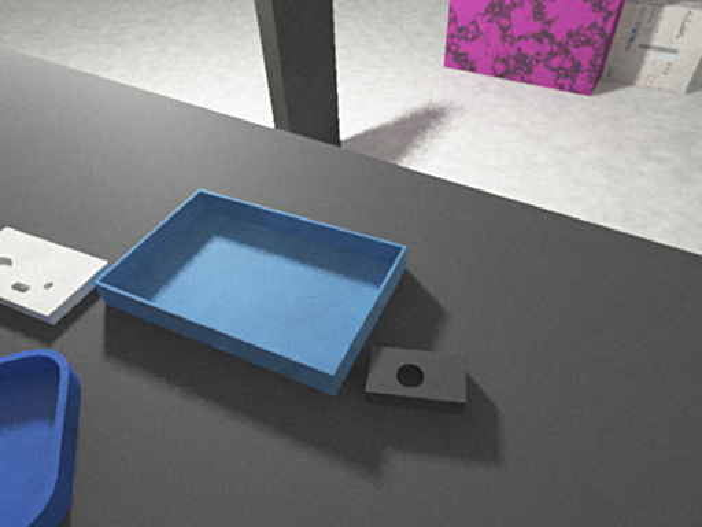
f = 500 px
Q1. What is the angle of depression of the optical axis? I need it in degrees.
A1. around 44°

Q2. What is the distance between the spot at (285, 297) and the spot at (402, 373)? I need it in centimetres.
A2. around 12.9 centimetres

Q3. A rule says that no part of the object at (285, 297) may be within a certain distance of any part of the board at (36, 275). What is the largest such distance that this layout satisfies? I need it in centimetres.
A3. around 2.4 centimetres

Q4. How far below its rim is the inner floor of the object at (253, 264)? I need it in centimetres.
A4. around 2.5 centimetres

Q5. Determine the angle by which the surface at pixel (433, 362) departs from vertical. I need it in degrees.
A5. around 90°

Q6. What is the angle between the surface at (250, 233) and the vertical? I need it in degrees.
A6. around 90°

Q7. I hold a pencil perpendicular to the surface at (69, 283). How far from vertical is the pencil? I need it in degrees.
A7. around 0°

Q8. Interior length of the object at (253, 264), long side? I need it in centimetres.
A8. around 22.8 centimetres

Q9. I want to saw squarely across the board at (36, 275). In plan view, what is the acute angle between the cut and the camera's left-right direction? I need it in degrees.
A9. around 64°

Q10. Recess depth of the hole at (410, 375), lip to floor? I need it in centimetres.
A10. around 1.2 centimetres

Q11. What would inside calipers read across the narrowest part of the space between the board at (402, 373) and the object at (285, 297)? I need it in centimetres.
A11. around 1.2 centimetres

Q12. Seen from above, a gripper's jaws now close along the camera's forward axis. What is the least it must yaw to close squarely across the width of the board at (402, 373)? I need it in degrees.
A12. around 9°

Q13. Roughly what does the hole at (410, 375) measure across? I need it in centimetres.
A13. around 2.1 centimetres

